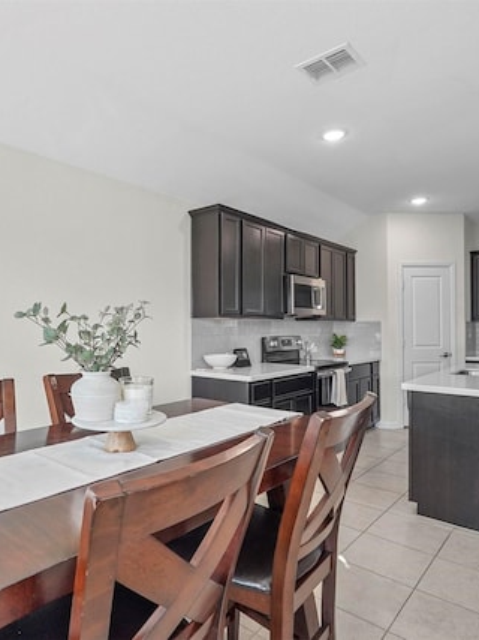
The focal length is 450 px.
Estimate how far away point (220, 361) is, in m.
4.05
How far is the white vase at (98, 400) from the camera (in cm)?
146.3
